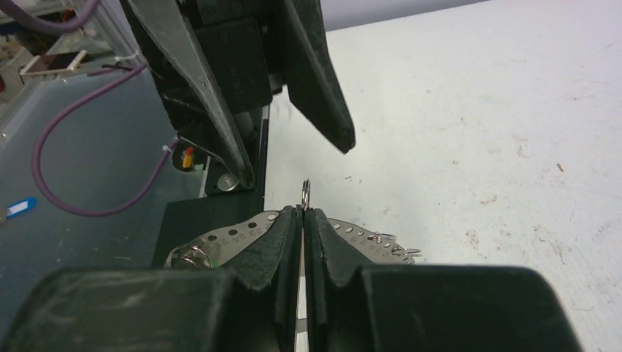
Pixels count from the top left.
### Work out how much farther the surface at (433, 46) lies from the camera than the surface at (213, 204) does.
Around 125 millimeters, I think.

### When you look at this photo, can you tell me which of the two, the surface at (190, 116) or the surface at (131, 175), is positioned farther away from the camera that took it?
Farther: the surface at (131, 175)

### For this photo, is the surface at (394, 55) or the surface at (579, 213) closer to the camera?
It looks like the surface at (579, 213) is nearer.

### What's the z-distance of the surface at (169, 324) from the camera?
30 millimeters.

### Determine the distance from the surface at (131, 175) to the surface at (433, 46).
Roughly 528 millimeters in a straight line.

